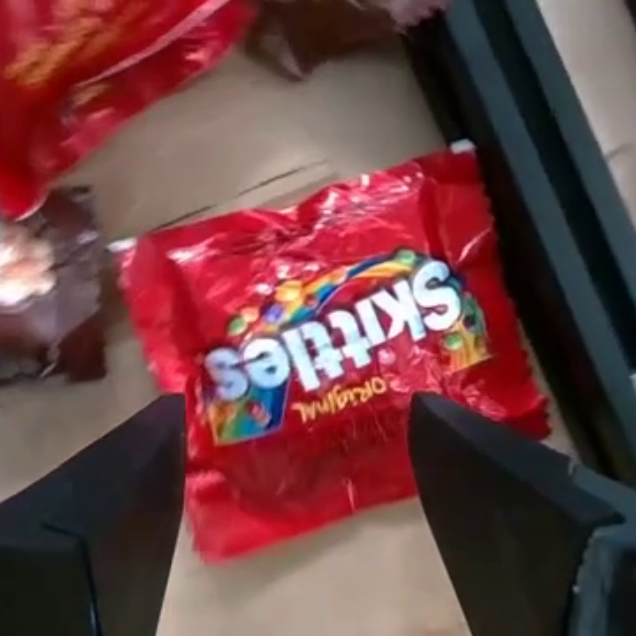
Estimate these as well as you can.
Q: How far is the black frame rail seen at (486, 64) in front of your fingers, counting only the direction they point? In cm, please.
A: 3.2 centimetres
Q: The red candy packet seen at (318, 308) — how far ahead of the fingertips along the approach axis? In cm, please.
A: 2.2 centimetres
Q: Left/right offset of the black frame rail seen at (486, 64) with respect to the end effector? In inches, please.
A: 1.5 inches to the right
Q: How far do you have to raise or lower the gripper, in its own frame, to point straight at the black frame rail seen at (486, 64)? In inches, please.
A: 2.5 inches up
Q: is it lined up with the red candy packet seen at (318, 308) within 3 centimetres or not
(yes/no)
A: yes
